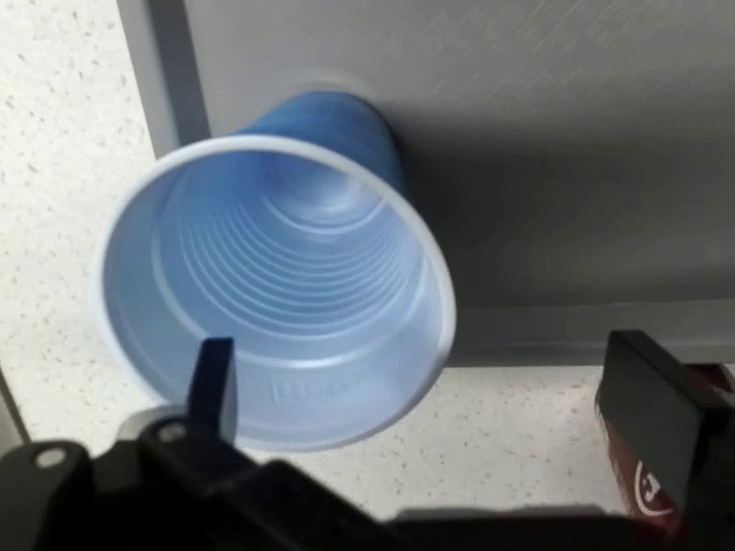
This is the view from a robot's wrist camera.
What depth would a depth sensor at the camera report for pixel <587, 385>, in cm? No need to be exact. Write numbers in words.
Thirty-two centimetres
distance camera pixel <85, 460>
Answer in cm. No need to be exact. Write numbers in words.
Ten centimetres
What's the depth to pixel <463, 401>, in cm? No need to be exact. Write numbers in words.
Thirty-three centimetres
